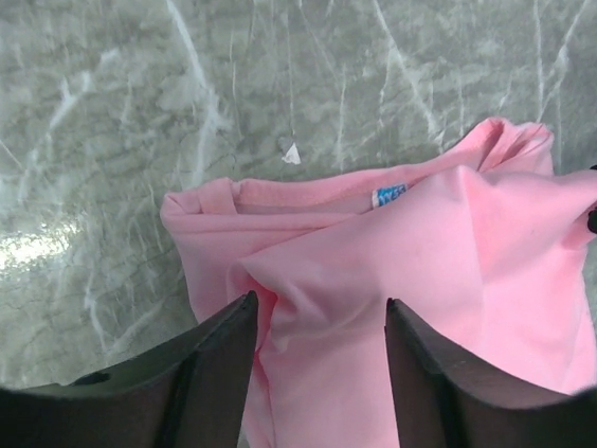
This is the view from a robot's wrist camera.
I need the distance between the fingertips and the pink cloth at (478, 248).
around 10.1 cm
